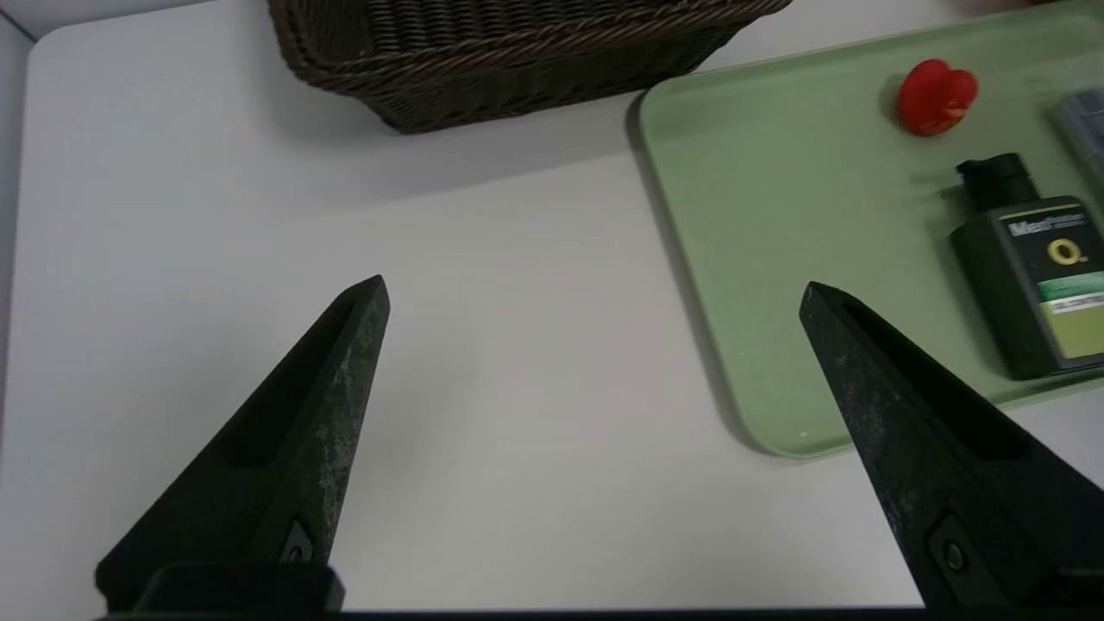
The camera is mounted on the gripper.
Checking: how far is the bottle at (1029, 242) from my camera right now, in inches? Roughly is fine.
13 in

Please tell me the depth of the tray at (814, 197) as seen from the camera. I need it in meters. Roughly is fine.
0.37 m

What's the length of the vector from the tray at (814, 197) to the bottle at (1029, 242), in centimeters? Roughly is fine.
12 cm

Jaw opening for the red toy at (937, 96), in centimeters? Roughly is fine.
4 cm

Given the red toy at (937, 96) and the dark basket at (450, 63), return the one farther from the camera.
The red toy

